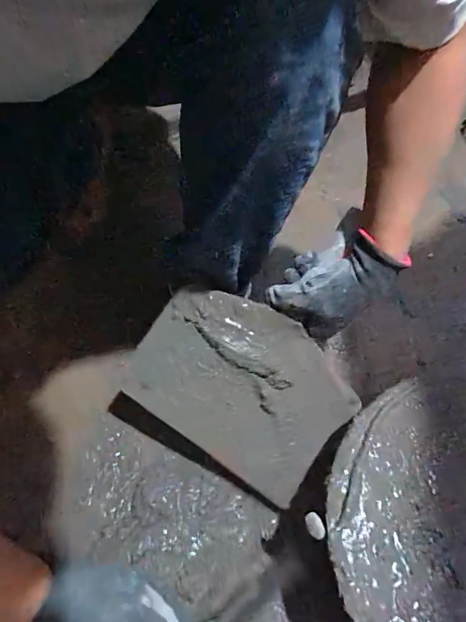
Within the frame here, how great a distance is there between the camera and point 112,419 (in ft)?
1.759

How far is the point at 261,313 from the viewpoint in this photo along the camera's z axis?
1.525 ft

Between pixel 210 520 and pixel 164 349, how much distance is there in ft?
0.665

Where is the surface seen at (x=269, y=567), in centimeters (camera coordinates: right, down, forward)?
(4.0, 28.3, 44.5)

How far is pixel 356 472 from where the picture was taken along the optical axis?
377 millimetres

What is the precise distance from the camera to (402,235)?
39.5 cm

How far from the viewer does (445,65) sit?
0.325 m

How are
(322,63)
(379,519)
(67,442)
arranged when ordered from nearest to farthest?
(322,63)
(379,519)
(67,442)

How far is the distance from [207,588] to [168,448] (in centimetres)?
15.5

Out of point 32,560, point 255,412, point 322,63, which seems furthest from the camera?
point 255,412

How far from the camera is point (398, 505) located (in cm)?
36.3

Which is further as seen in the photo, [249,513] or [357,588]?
[249,513]

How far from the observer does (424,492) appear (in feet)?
1.223

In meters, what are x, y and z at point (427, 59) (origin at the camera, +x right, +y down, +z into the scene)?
(0.156, -0.202, 0.324)

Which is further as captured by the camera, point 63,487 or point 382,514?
point 63,487

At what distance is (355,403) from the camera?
45.9 cm

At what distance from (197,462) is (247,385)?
12.3 centimetres

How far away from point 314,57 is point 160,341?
1.042 feet

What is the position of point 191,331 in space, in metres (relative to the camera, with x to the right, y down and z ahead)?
(-0.048, 0.024, 0.468)

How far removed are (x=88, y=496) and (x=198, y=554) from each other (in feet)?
0.491

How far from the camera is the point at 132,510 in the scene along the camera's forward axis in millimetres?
477

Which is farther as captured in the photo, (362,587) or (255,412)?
(255,412)

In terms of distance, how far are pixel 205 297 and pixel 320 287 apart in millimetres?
132
